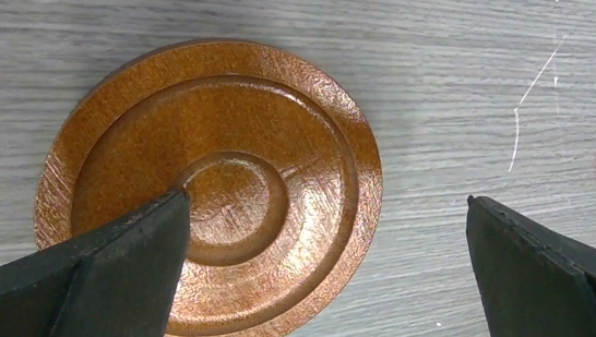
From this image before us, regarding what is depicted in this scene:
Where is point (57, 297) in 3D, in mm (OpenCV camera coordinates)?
(-40, 21, 83)

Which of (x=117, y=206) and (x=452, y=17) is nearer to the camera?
(x=117, y=206)

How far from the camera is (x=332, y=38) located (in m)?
0.16

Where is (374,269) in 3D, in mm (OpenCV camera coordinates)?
(33, 42, 198)

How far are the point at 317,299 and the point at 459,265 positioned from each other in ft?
0.26

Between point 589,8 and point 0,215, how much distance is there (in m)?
0.23

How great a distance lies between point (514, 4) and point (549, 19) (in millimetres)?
21

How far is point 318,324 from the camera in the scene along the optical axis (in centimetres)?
19.8

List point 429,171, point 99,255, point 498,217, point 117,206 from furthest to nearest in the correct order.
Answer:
1. point 429,171
2. point 117,206
3. point 498,217
4. point 99,255

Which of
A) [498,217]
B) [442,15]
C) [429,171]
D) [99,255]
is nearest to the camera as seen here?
[99,255]

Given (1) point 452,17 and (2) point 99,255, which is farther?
(1) point 452,17

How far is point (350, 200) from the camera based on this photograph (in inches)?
6.51

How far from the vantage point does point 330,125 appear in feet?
0.51

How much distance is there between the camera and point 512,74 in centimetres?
18.7

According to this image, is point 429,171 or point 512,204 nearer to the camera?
point 429,171

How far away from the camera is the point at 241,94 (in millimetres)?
143

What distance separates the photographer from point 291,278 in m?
0.17

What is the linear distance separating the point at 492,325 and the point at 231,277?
0.08 metres

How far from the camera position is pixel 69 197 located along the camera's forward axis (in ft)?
0.46

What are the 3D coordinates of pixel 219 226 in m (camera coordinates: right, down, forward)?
(-0.025, 0.018, 0.154)

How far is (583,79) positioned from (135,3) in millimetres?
187

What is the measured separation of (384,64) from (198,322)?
0.11 meters

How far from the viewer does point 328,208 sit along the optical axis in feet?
0.54
